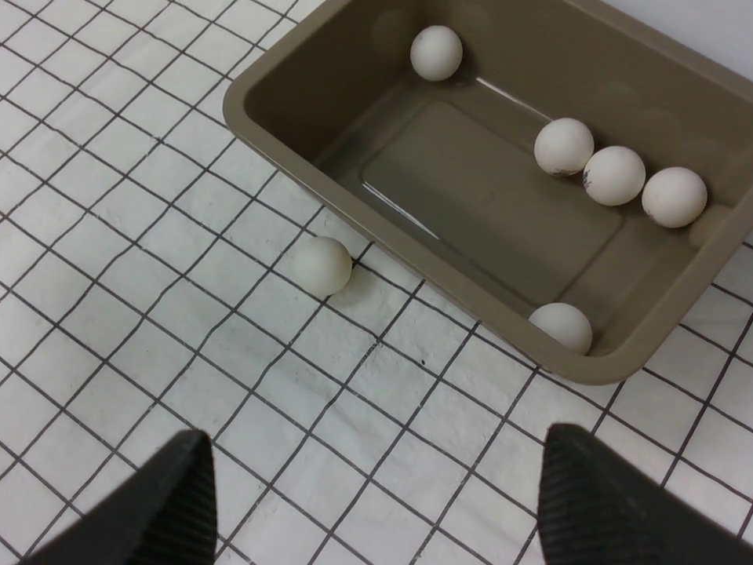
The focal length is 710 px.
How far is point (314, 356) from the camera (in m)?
0.470
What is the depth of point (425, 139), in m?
0.544
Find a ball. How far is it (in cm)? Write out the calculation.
Position in the image: (565, 142)
Opposite edges: (534, 146), (594, 146)
Size in pixels = 594 - 534 = 60 px
Actual size ≈ 4.0 cm
Depth = focal length × actual size / size in pixels = 710 × 4.0 / 60 = 47.3 cm
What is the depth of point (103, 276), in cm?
50.5
